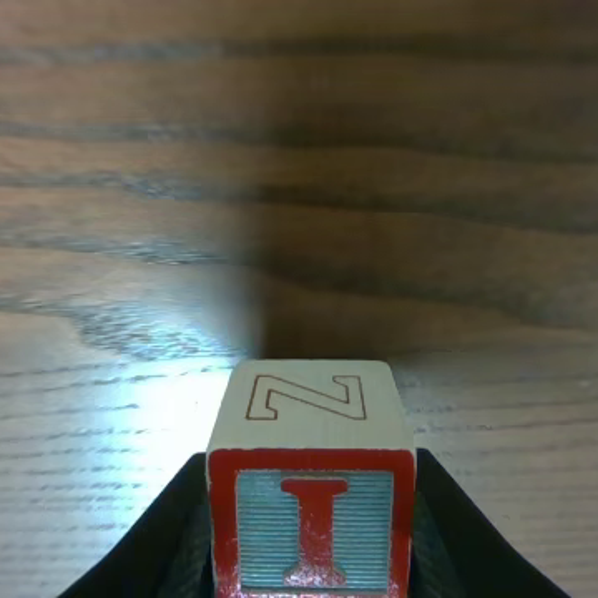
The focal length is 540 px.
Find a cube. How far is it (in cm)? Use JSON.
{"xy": [313, 441], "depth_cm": 7.6}
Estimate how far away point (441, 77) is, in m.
0.103
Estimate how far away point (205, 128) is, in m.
0.107
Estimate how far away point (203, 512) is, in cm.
7.9
